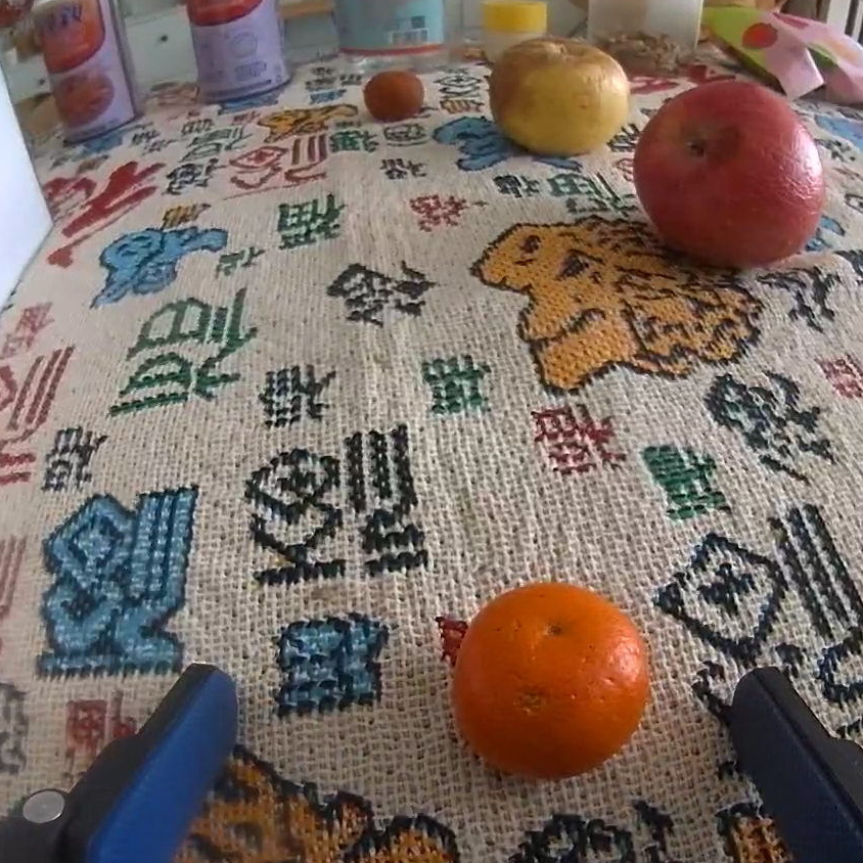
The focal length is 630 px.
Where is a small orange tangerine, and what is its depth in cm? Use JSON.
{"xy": [550, 679], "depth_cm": 9.3}
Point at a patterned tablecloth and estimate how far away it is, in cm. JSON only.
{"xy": [387, 396], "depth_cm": 16.2}
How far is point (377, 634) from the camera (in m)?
0.123
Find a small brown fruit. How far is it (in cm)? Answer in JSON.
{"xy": [394, 96], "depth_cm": 28.1}
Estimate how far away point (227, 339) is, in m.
0.182
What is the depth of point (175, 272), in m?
0.208
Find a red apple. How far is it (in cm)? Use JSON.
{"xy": [729, 173], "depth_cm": 16.4}
